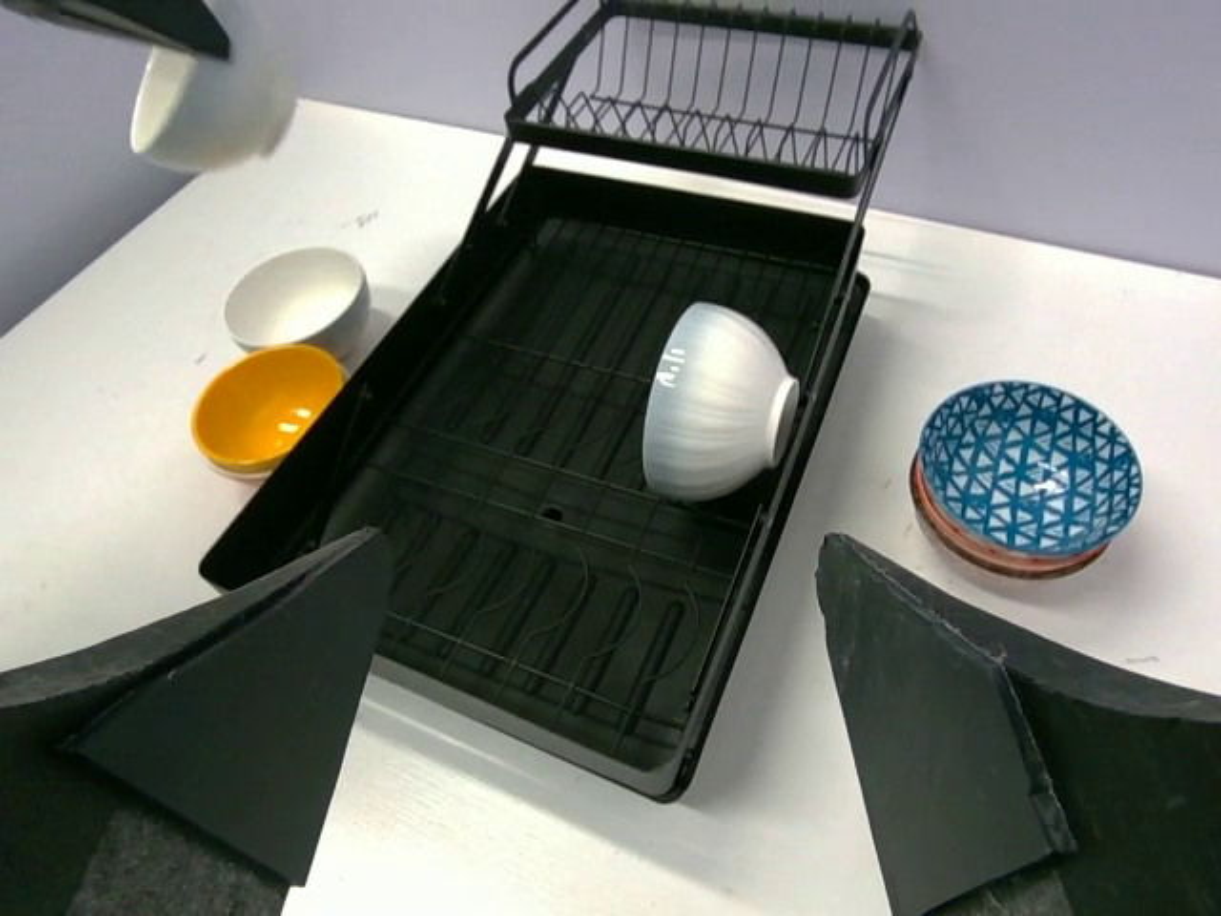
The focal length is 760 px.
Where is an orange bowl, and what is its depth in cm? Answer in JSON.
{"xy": [260, 405], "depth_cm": 57.7}
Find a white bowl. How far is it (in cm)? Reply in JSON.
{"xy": [722, 395], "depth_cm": 40.4}
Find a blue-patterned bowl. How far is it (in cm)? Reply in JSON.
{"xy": [1027, 466], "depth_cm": 47.4}
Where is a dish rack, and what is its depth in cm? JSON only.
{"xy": [569, 605], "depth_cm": 47.2}
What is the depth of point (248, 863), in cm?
9.6
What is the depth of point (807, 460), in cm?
50.1
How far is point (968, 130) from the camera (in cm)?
61.0
